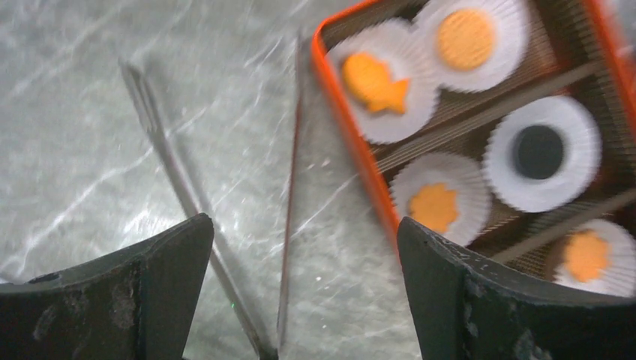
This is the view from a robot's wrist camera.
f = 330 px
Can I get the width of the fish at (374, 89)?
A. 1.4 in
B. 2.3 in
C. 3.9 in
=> A
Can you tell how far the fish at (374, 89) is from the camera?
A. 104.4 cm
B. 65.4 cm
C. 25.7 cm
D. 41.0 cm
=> C
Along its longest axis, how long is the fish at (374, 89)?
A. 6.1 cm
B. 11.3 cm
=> A
